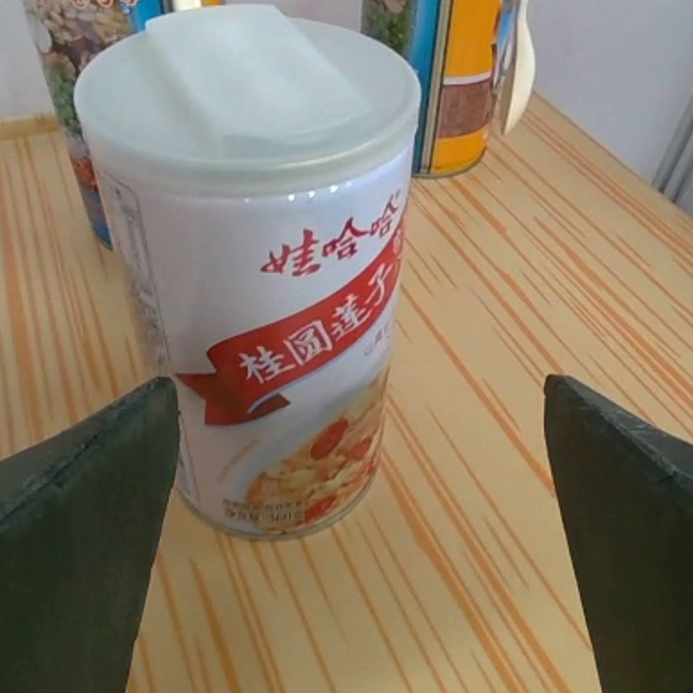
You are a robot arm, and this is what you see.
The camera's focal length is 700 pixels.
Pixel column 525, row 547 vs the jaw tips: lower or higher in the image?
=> Lower.
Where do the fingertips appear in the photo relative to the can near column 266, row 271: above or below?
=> Below.
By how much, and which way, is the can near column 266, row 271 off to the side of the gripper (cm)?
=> Left 1.6 centimeters.
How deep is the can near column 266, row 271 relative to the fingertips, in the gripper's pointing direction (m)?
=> 0.005 meters.
